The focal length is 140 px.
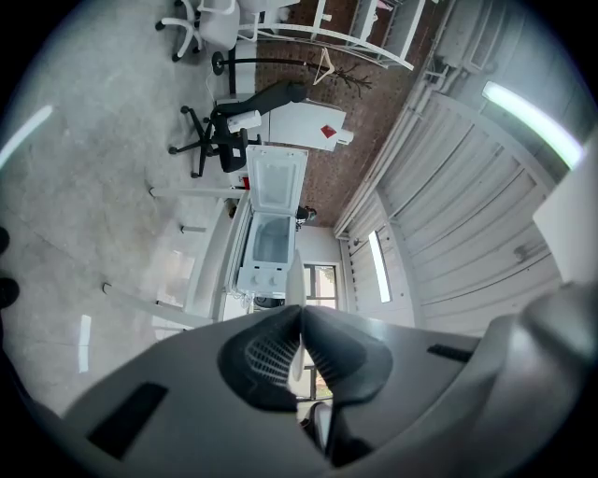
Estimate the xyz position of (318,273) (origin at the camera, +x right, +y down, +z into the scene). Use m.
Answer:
(0.455, 0.984, 3.587)

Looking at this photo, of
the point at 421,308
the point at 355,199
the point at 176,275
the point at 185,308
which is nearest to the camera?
the point at 185,308

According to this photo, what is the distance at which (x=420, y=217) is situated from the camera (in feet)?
5.33

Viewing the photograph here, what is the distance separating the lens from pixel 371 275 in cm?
264.1

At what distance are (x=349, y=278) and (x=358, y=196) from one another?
1.96m

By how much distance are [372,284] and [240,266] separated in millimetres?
2748

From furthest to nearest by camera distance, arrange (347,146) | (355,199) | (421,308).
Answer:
(355,199) > (347,146) > (421,308)

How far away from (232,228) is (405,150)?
282.0cm

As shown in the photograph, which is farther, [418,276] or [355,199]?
[355,199]

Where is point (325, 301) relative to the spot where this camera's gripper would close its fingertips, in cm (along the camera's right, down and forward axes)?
(60.3, 156.2, 313.3)

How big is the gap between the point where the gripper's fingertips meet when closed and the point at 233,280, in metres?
0.52

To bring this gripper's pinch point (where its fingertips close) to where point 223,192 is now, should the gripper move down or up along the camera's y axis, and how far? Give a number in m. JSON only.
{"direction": "up", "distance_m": 0.305}

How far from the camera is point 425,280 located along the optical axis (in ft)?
4.75

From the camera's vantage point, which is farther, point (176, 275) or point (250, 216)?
point (176, 275)

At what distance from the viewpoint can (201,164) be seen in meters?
1.09

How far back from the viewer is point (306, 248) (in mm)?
3660

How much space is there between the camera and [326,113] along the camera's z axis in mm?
1241

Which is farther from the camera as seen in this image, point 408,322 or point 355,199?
point 355,199

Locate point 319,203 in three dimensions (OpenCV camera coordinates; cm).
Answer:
(43.4, -74.7, 326.4)

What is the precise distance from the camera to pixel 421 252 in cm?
157.0

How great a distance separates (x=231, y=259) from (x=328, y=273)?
3.37m

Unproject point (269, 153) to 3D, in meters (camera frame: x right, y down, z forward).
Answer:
(-0.117, -0.308, 0.479)

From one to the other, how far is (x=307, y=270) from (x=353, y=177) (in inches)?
96.30

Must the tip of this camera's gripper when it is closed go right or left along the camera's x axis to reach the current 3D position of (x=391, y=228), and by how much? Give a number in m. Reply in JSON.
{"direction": "right", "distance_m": 1.412}

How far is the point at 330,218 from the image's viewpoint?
3.73 meters

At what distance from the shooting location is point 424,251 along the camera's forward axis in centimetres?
152.3

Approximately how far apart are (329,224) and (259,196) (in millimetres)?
3442
